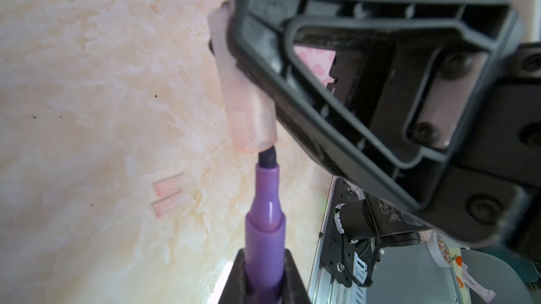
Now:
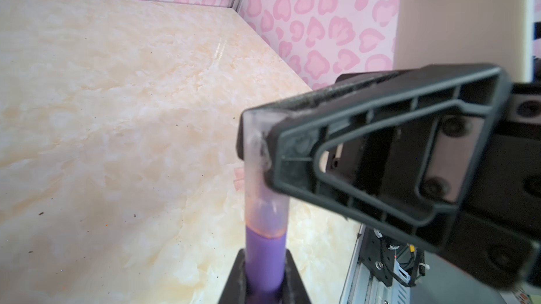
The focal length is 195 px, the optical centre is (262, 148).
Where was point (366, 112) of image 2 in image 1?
moved
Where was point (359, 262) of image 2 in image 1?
[321, 267]
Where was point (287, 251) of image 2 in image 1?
moved
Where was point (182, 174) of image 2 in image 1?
[45, 211]
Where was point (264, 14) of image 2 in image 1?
out of view
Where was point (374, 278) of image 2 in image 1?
[335, 282]
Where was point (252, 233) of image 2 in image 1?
moved
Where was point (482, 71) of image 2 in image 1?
moved
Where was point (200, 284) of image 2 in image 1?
out of view
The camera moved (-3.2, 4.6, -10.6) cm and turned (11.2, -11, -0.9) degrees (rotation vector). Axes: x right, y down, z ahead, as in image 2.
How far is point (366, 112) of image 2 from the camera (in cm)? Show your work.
Same point in image 1: it moved, so can't triangulate
Depth by eye: about 6.0 cm
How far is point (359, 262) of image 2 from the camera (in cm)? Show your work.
Same point in image 1: (321, 267)
Lens distortion: small, but non-square pixels can throw off triangulation
Depth by eye: about 36.0 cm
